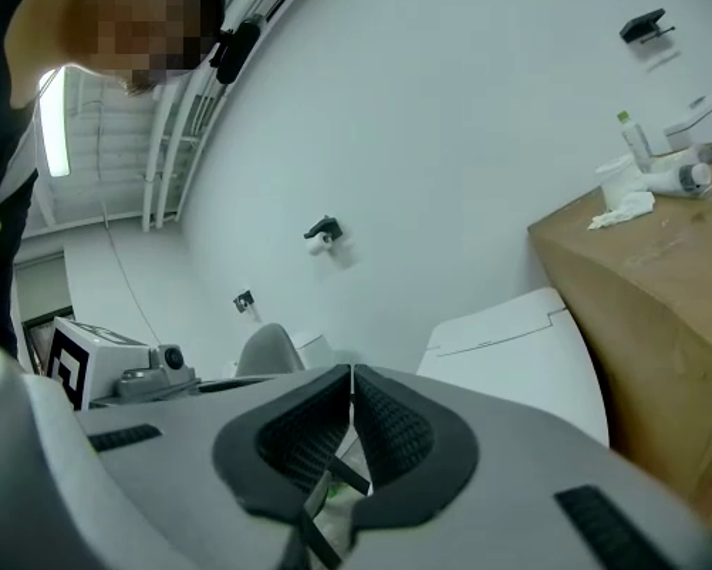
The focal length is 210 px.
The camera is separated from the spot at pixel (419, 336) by 100.3 cm.
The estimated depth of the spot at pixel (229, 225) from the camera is 159.0 cm.
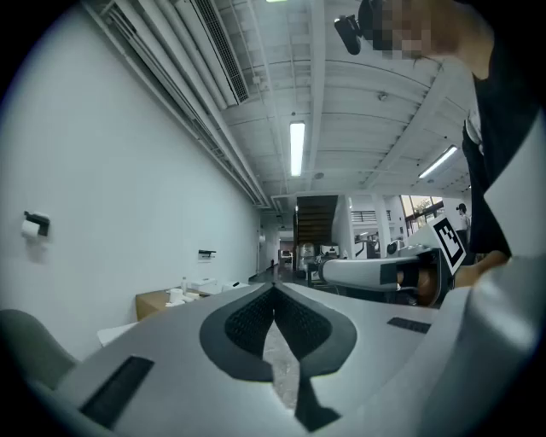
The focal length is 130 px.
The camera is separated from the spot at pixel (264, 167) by 267.3 cm.
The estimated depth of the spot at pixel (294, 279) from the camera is 341.4 cm.
